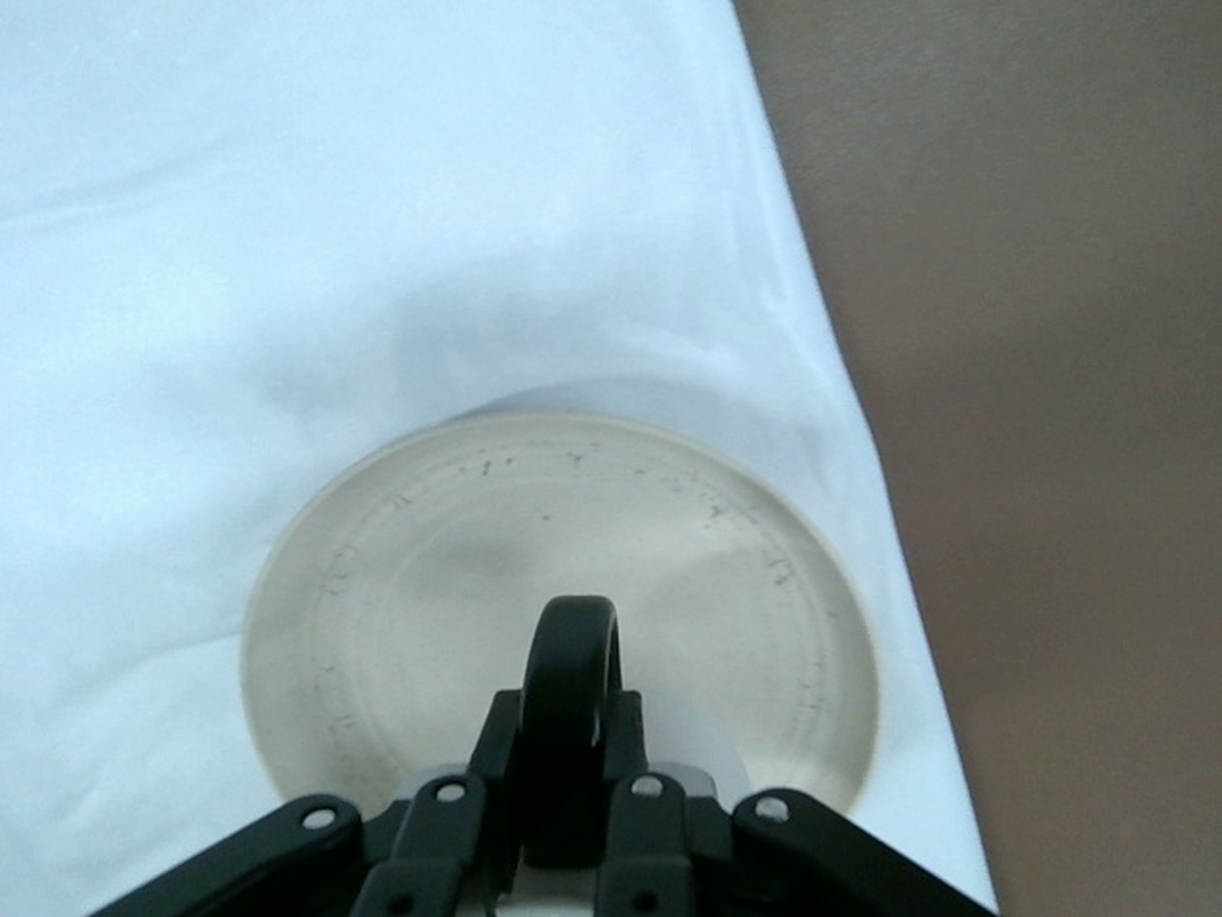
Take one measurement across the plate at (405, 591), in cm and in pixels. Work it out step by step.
Physical span ≈ 21.7 cm
Opposite edges: (246, 615), (859, 610)
Span in pixels = sqrt((859 - 246)^2 + (615 - 610)^2) = 613 px
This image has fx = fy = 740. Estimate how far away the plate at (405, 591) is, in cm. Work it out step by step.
Distance from the camera = focal length * physical span / span in pixels = 740 * 21.7 / 613 = 26.2 cm
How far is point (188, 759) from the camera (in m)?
0.31
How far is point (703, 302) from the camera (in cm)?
23.9
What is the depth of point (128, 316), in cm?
24.9
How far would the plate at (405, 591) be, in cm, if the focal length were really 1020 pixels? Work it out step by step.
Distance from the camera = focal length * physical span / span in pixels = 1020 * 21.7 / 613 = 36.1 cm
